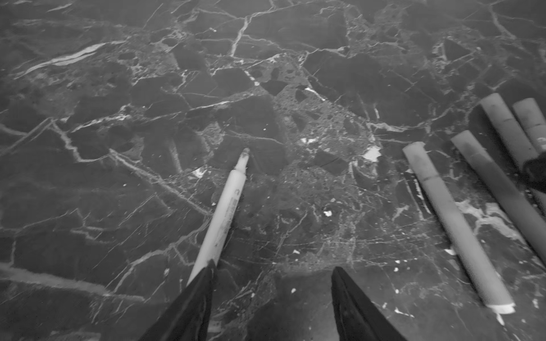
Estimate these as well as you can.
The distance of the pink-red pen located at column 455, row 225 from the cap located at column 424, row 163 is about 2.1 inches.
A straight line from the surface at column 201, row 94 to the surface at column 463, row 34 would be 15.2 inches long.
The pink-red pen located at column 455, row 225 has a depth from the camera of 6.2 inches.
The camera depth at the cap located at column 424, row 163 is 7.1 inches.
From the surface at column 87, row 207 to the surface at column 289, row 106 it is 8.2 inches.
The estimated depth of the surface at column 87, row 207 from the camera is 6.5 inches.
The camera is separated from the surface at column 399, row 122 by 8.4 inches.
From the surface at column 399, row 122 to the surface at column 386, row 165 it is 2.3 inches.
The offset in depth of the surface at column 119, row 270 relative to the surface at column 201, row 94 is -2.8 inches.
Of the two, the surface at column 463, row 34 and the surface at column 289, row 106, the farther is the surface at column 463, row 34.
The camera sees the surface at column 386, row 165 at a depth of 7.5 inches.
